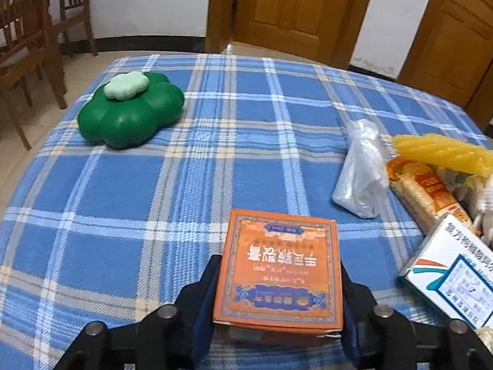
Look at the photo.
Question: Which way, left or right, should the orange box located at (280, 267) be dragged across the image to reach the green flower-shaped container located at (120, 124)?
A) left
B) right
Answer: A) left

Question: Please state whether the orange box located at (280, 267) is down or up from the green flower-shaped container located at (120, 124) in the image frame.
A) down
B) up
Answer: A) down

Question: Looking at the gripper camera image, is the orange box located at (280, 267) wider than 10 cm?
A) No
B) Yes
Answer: A) No

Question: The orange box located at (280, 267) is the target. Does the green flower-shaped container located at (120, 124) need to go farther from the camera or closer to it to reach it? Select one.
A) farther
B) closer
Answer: B) closer

